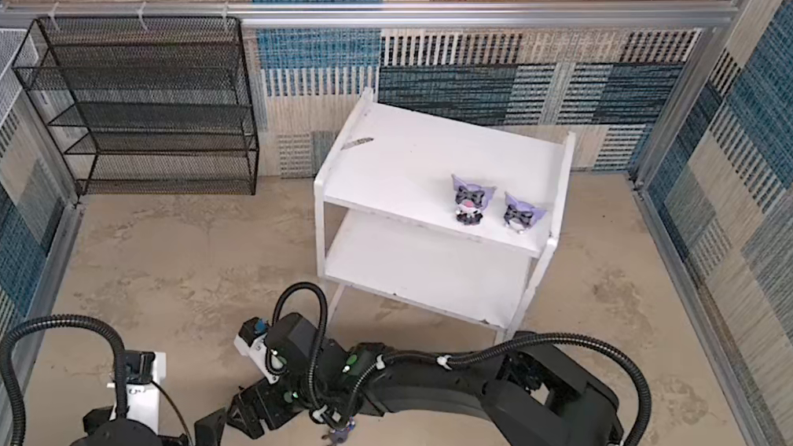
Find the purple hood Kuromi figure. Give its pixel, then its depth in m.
(518, 215), 0.680 m
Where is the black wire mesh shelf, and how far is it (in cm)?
(137, 115), 114.0 cm
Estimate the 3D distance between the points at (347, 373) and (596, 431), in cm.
27.9
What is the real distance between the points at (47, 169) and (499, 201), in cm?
91.4
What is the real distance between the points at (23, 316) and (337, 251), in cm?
61.0
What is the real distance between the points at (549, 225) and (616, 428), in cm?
23.0
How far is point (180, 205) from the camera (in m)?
1.204
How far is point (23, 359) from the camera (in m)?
1.032
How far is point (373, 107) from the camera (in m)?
0.862
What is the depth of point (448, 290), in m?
0.866
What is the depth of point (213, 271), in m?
1.093
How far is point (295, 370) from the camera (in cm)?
75.3
